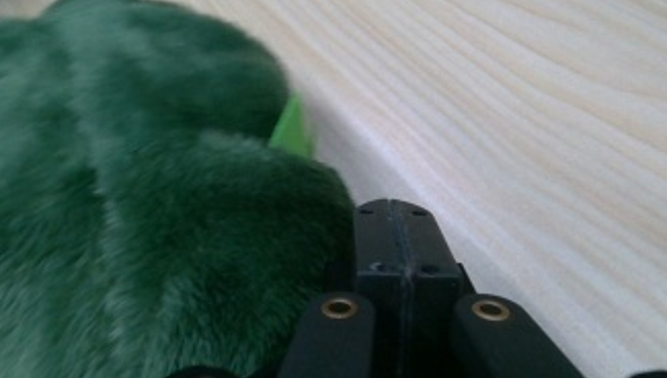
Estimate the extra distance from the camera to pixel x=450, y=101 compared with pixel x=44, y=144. About 5.7 cm.
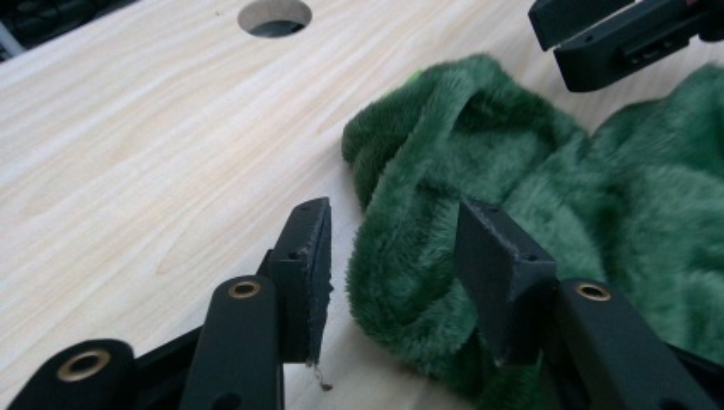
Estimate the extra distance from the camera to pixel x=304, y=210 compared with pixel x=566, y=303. About 3.1 cm.
